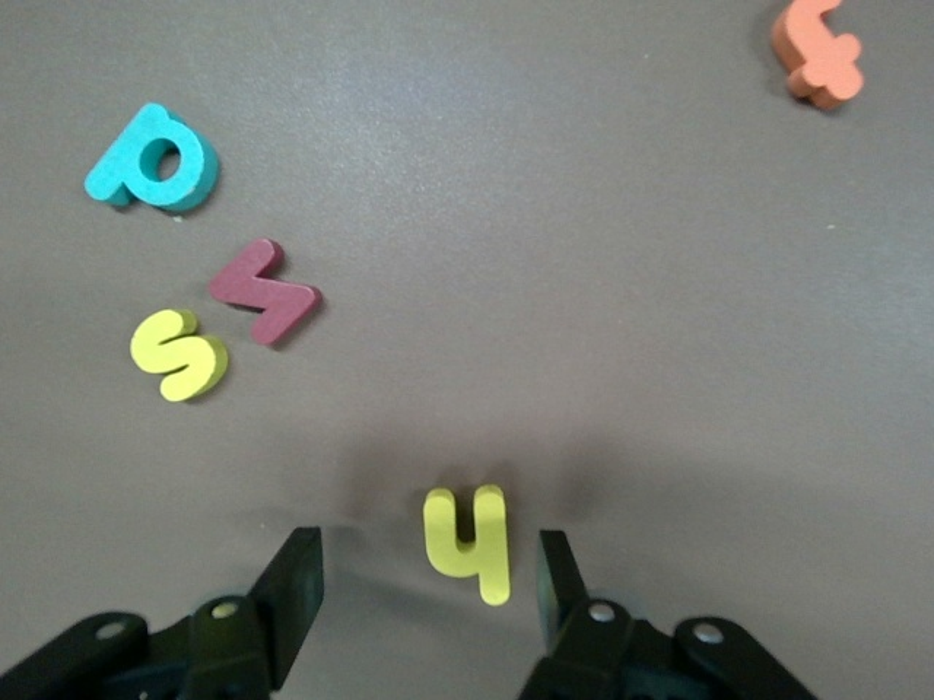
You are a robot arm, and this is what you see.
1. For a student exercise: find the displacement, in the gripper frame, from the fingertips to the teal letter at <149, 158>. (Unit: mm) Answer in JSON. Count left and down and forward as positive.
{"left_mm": 78, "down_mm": -114, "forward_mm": 6}
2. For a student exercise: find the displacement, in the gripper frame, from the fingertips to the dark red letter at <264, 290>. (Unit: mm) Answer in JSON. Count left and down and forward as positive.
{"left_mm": 46, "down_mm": -77, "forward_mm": 1}
